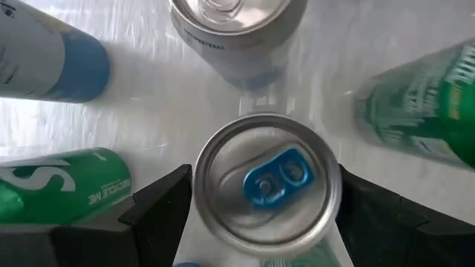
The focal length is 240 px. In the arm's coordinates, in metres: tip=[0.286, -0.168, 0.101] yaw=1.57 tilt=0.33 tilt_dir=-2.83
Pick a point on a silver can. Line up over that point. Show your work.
Silver can: at (234, 30)
Where the gripper would land: (261, 177)
Gap right in the image ~ -0.012 m
Gap up in the image ~ 0.063 m
Image right, in the arm's axes = (cos(yaw), sin(yaw)) = (cos(1.57), sin(1.57)) = (0.001, 1.000)
Image up, in the arm's axes = (-sin(yaw), cos(yaw)) = (-1.000, 0.001)
Move = gap right * image right + gap up * image up = -0.012 * (0.001, 1.000) + 0.063 * (-1.000, 0.001) = (-0.063, -0.012) m
New position = tip + move = (0.286, -0.168) + (-0.063, -0.012) = (0.223, -0.180) m
Length of the move = sqrt((-0.063)**2 + (-0.012)**2) = 0.064 m
Lined up to begin with (within 0.02 m)? 0.064 >= 0.02, so no
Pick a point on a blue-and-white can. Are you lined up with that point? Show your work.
Blue-and-white can: at (44, 55)
Where the gripper would land: (261, 177)
Gap right in the image ~ -0.144 m
Gap up in the image ~ 0.071 m
Image right, in the arm's axes = (cos(yaw), sin(yaw)) = (cos(1.57), sin(1.57)) = (0.001, 1.000)
Image up, in the arm's axes = (-sin(yaw), cos(yaw)) = (-1.000, 0.001)
Move = gap right * image right + gap up * image up = -0.144 * (0.001, 1.000) + 0.071 * (-1.000, 0.001) = (-0.071, -0.144) m
New position = tip + move = (0.286, -0.168) + (-0.071, -0.144) = (0.215, -0.312) m
Length of the move = sqrt((-0.071)**2 + (-0.144)**2) = 0.161 m
Lined up (within 0.02 m)? 0.161 >= 0.02, so no
